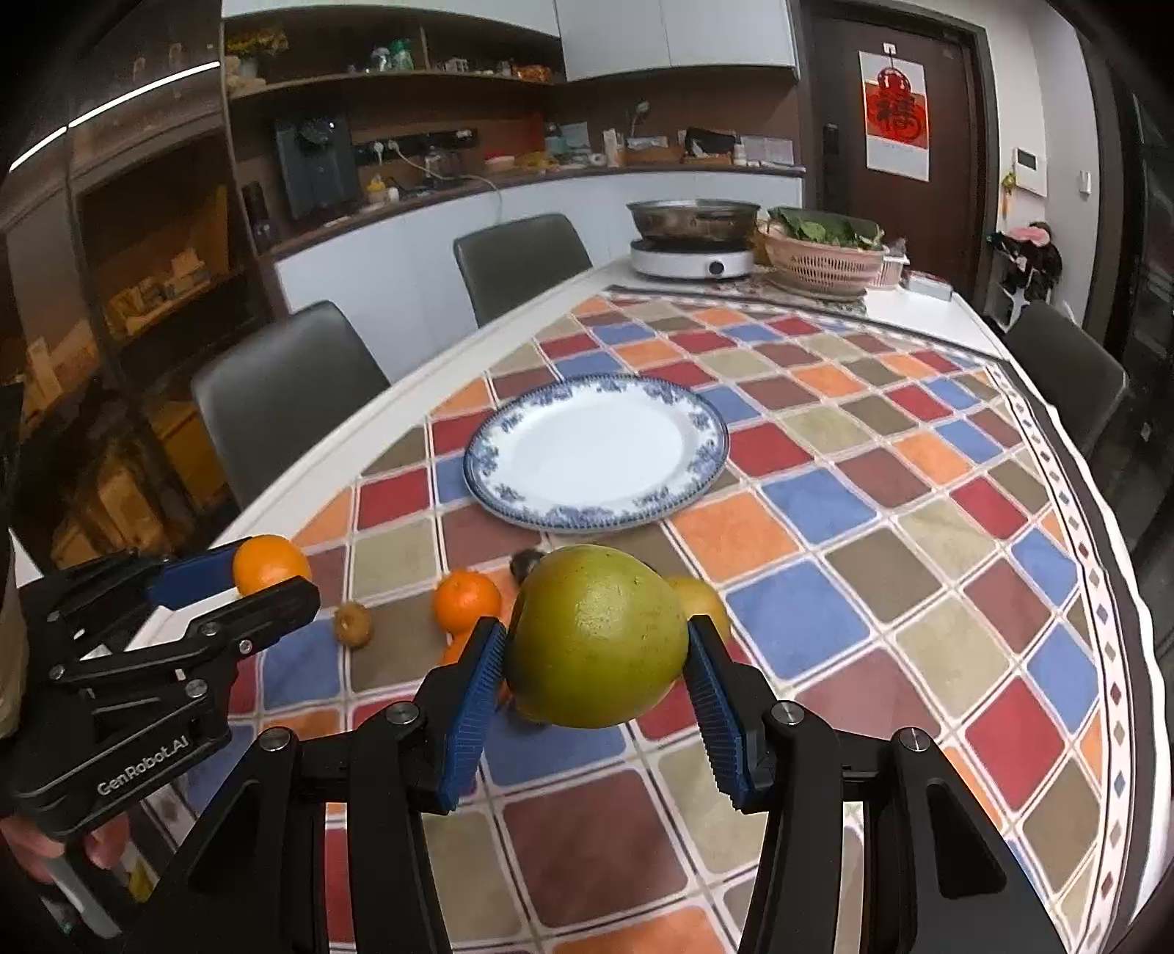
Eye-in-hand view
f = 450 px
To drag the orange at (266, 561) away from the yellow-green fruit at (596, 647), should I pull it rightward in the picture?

no

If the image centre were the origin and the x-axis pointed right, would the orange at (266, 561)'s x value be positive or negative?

negative

